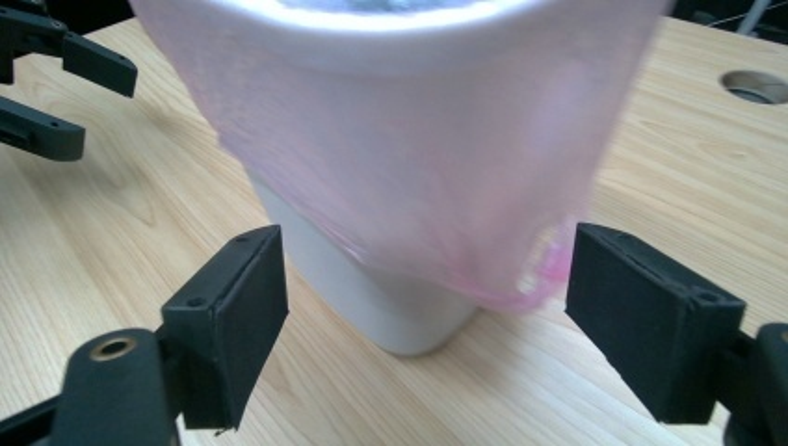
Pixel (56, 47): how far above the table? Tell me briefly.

It's 0.075 metres up.

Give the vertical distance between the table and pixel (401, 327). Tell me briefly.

Its height is 0.025 metres.

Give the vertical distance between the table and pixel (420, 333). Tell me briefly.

It's 0.019 metres up.

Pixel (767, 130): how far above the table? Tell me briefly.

It's 0.000 metres up.

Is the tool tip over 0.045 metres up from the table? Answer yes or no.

yes

